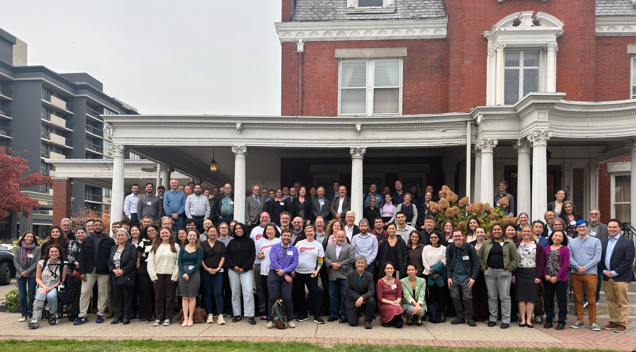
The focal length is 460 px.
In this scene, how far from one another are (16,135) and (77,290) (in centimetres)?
5755

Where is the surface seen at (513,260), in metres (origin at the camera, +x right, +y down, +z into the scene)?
(3.38, 1.45, 7.92)

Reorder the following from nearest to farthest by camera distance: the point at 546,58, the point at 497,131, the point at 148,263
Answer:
1. the point at 148,263
2. the point at 497,131
3. the point at 546,58

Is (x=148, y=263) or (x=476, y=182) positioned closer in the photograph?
(x=148, y=263)

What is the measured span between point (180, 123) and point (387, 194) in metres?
5.84

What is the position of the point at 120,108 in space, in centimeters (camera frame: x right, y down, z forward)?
(-3242, -1115, 7550)

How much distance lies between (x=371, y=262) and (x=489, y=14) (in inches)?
397

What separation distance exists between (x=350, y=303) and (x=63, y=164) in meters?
20.6

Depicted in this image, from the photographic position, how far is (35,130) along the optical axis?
5603 centimetres

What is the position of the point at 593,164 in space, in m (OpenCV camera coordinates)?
(8.71, -0.37, 14.52)

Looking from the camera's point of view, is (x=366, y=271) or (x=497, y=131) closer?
(x=366, y=271)

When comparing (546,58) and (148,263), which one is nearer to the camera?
(148,263)

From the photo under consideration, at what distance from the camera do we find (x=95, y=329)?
7840mm

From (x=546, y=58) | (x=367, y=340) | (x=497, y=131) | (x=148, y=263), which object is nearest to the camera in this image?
(x=367, y=340)

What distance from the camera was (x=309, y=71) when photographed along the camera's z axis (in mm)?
15672

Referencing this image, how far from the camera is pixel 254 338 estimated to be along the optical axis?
7.14 metres

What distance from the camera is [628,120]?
35.8ft

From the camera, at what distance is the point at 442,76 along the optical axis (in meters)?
15.3

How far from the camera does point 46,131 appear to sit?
2339 inches

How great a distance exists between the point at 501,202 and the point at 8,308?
10.6 metres

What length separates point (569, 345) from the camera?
671cm

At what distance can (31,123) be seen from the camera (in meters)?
56.0

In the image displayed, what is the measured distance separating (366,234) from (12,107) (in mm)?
61431
